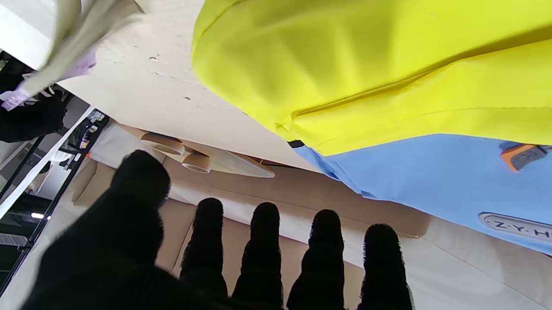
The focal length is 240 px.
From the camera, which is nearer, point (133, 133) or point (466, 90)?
point (466, 90)

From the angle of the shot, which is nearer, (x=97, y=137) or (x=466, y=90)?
(x=466, y=90)

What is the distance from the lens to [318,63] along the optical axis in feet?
0.570

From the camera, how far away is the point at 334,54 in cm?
16.2

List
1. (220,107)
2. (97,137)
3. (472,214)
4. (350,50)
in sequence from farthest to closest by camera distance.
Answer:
(97,137) → (220,107) → (472,214) → (350,50)

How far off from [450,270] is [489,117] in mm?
447

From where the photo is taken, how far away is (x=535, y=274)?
0.416 m

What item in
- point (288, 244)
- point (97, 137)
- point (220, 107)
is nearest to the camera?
point (220, 107)

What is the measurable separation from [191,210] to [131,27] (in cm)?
54.6

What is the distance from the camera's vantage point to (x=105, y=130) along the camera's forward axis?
3.537ft

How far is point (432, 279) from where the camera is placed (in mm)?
455

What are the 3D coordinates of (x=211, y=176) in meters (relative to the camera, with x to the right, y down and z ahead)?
(-0.180, 0.057, 0.799)

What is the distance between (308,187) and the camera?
24.26 inches

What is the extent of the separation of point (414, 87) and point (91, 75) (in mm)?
697

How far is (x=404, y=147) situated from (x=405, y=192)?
0.224ft

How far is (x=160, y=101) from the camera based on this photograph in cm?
56.0

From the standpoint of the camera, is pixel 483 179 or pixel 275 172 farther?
pixel 275 172

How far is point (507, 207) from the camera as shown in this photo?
0.176 m

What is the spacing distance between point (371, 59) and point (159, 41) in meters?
0.285

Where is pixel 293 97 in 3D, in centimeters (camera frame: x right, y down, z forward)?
(2.6, -5.7, 21.5)

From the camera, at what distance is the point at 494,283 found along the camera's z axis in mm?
427

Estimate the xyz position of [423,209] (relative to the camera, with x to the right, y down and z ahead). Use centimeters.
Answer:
(16.9, 5.2, 24.9)

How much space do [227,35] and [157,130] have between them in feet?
2.652
